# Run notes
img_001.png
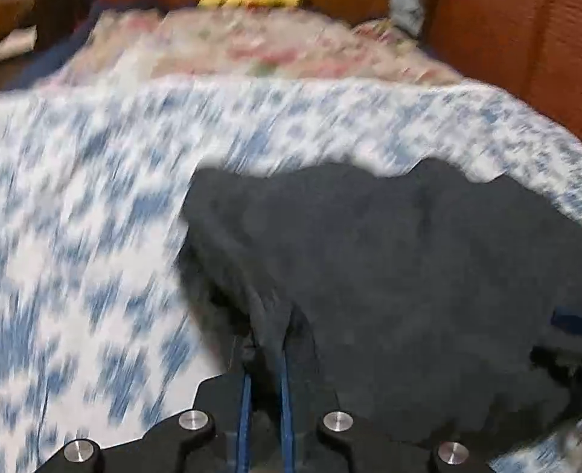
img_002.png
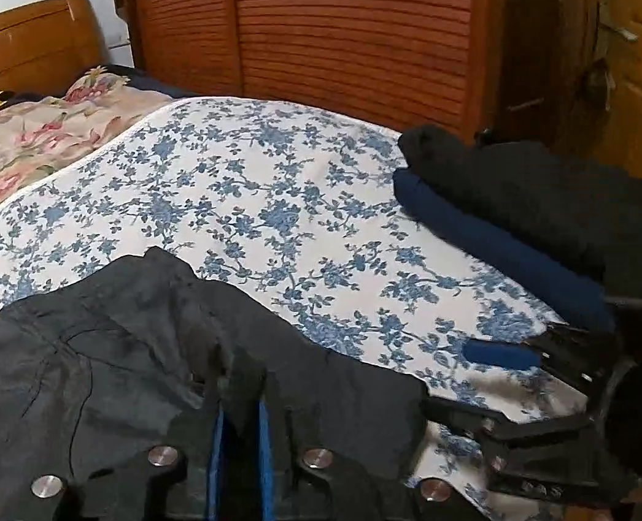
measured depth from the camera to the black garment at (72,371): 25.8 centimeters
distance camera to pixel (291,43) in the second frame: 82.7 centimeters
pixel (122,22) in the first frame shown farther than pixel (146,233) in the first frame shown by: 87.3 centimeters
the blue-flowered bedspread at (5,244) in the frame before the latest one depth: 27.3 centimeters
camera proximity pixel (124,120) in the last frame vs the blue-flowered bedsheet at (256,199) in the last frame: the blue-flowered bedsheet at (256,199) in the last frame
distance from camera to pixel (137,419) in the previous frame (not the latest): 17.7 centimeters
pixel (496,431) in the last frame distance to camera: 18.5 centimeters
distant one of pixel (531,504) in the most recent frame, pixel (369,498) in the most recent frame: pixel (531,504) in the most recent frame
